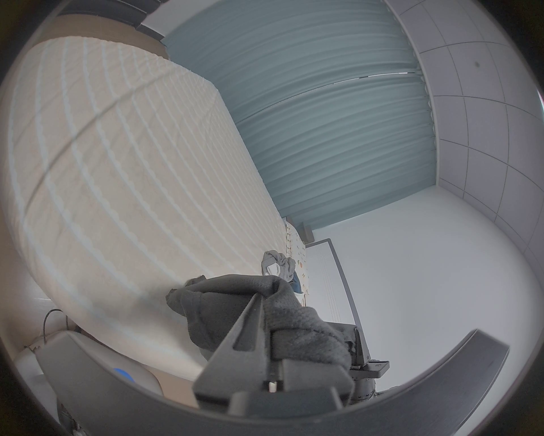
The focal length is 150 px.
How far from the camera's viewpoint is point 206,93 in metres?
0.75

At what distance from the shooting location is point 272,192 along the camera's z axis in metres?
1.85

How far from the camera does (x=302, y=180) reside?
175.3 centimetres

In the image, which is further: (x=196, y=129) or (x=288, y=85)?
(x=288, y=85)

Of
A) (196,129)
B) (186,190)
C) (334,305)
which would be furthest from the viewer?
(334,305)

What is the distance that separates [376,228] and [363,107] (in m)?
1.44

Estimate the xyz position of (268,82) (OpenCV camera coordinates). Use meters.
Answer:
(-0.029, -1.403, 1.186)

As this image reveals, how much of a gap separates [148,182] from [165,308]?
29.0 centimetres

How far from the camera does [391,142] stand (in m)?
1.39

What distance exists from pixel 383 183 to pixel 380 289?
1.39 metres

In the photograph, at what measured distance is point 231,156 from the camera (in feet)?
2.81

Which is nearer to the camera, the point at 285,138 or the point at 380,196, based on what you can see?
the point at 285,138

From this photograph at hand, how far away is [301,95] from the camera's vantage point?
1247 millimetres

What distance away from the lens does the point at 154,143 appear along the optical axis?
12.77 inches

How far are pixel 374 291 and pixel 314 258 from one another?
749 mm

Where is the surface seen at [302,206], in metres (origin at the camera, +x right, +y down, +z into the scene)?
(0.414, -0.152, 1.942)

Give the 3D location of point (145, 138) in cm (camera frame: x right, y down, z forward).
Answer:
(-34.6, -21.8, 29.5)

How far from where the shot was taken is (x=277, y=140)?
1.52 metres

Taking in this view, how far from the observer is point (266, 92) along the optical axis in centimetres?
124.9

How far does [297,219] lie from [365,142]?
1335 mm

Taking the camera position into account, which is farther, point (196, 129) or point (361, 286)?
point (361, 286)

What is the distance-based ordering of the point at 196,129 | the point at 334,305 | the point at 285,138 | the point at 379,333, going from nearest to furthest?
the point at 196,129, the point at 379,333, the point at 334,305, the point at 285,138

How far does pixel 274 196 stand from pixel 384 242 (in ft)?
4.70
